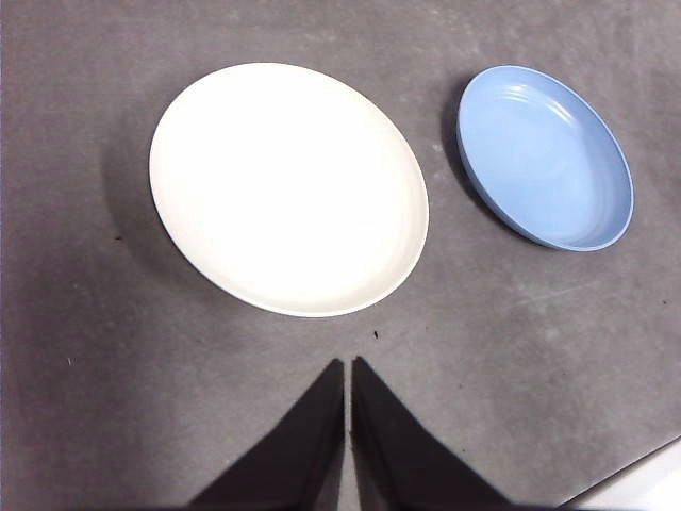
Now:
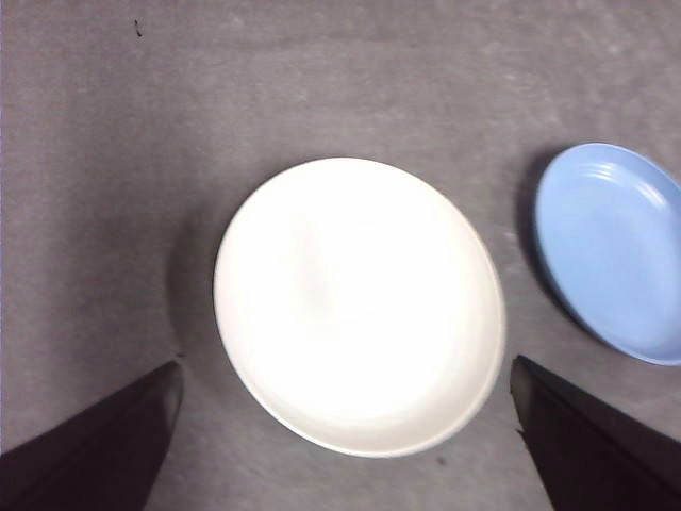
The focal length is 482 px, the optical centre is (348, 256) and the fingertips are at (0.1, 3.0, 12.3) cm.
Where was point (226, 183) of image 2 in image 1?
[159, 88]
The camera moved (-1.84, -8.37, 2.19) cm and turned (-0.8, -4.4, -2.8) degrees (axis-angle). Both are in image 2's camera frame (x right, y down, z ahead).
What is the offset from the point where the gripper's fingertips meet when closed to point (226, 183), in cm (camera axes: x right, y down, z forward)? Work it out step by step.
Same point in image 1: (159, 88)
Lens distortion: small
Without the rotation = (159, 88) rotated by (0.8, 4.4, 2.8) degrees = (208, 77)
Disparity in y = 77 - 183 = -106 px
Pixels from centre = 77 - 256 = -179 px
Depth = (focal length · move down - pixels from centre · move ahead) / disparity = (482 · (-8.37) - (-179) · 2.19) / (-106) = (-4034.34 - (-392.01)) / (-106) = -3642.33 / (-106) = 34.4 cm
Right of the camera = (x - centre x) · depth / focal length = (226 - 348) · 34.4 / 482 = -8.7 cm
Down from the camera = (y - centre y) · depth / focal length = (183 - 256) · 34.4 / 482 = -5.2 cm
Offset = (right, down, depth) - fingertips = (-8.7, -5.2, 34.4) - (0.1, 3.0, 12.3) = (-8.8, -8.2, 22.1) cm
Between the fingers? no
